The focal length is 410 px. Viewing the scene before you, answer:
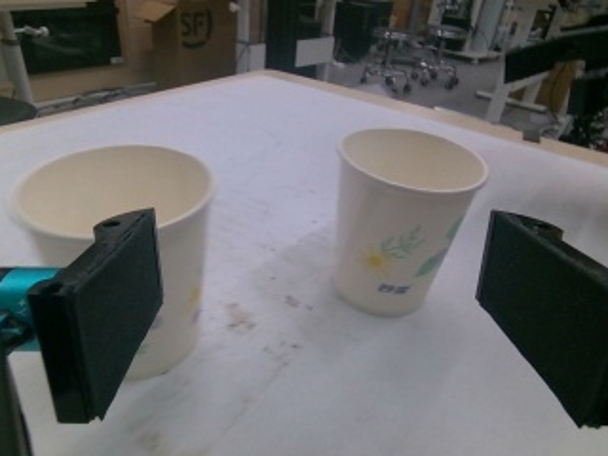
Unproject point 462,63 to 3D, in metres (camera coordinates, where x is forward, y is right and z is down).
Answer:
(4.439, 1.673, -1.743)

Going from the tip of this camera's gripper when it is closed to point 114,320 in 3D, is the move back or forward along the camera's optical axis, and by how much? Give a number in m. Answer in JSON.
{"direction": "back", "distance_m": 0.037}

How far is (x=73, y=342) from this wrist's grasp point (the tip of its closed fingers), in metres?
0.066

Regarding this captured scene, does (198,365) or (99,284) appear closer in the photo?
(99,284)

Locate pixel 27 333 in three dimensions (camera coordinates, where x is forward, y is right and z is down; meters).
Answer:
(0.070, -0.049, 0.019)

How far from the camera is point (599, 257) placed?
295mm

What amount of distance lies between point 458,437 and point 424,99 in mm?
3124

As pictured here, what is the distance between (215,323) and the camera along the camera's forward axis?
0.204m

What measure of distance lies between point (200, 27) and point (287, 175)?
246.2 cm

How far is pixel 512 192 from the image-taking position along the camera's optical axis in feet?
1.208

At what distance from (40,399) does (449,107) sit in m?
3.101

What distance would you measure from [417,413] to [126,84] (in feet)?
9.855

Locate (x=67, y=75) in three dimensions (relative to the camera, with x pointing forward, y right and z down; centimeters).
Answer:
(241.1, -143.3, -92.7)

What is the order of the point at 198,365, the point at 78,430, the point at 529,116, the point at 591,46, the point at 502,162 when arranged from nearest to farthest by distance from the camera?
the point at 78,430
the point at 198,365
the point at 591,46
the point at 502,162
the point at 529,116

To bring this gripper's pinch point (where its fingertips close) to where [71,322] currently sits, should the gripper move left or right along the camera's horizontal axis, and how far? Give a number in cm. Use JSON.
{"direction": "left", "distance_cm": 4.0}

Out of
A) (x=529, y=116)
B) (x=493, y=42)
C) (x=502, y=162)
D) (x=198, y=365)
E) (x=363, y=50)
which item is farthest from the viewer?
(x=493, y=42)

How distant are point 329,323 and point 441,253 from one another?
6.6 cm

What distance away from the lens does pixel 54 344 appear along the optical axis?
6.3cm

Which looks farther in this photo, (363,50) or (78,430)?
(363,50)

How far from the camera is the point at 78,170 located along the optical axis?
16.7cm

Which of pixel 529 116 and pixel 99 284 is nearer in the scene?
pixel 99 284

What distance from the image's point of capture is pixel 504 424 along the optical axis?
175 millimetres

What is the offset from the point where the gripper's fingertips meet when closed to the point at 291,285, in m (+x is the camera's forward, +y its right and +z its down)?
(0.120, -0.011, 0.025)

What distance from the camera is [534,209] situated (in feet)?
1.131

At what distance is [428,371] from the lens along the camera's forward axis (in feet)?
0.638

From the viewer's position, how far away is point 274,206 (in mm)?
305

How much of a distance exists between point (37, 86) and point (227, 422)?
2784 mm
